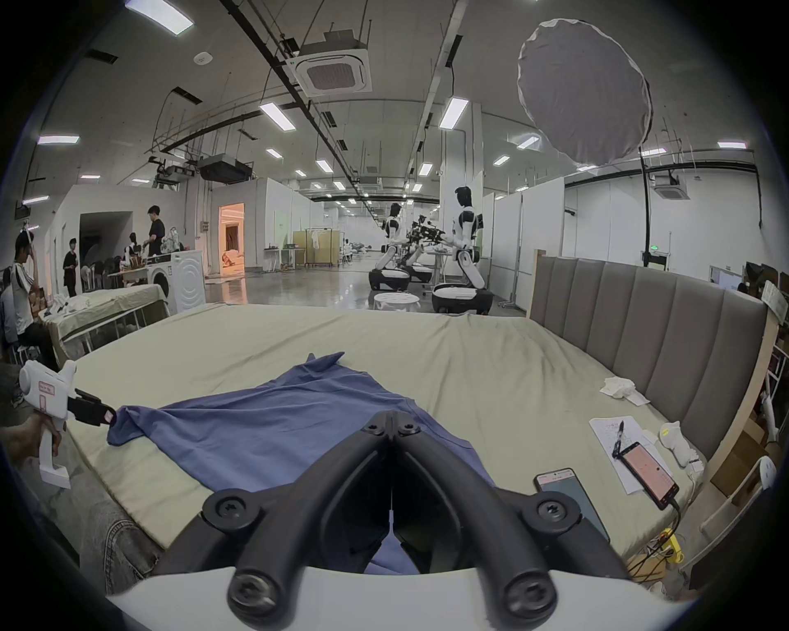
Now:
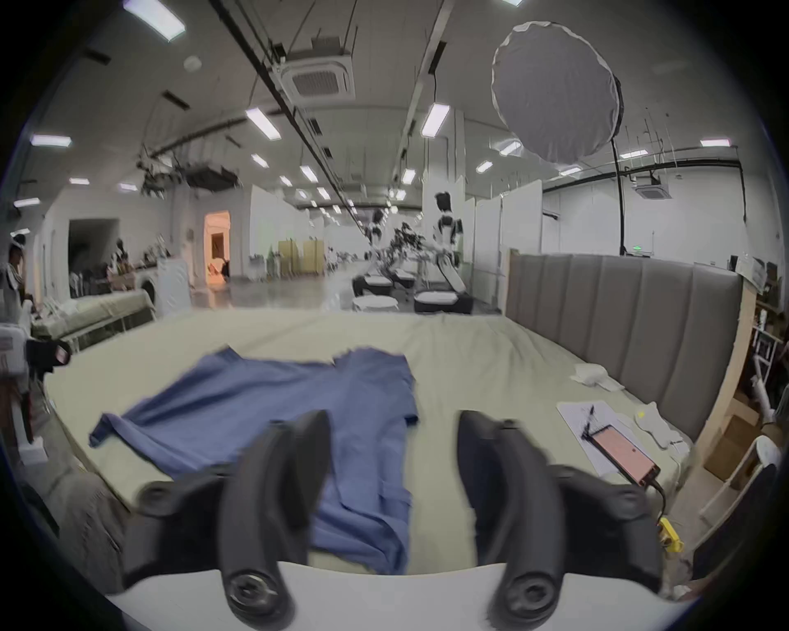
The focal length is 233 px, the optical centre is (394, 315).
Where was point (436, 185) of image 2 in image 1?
[454, 179]
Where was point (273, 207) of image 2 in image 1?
[287, 199]
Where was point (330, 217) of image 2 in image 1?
[345, 209]
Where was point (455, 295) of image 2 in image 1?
[474, 291]
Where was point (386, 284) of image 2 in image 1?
[403, 277]
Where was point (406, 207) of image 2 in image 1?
[422, 199]
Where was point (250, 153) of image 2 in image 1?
[265, 146]
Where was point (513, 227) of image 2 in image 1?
[534, 224]
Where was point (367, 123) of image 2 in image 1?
[383, 115]
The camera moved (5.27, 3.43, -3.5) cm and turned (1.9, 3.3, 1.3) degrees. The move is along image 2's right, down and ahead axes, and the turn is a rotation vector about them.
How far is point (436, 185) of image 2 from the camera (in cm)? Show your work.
Match in image 1: (454, 179)
Lens distortion: too large to triangulate
Depth by eye ~ 550.2 cm
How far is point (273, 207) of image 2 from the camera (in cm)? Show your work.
Match in image 1: (287, 199)
Lens distortion: too large to triangulate
Depth by eye ~ 692.4 cm
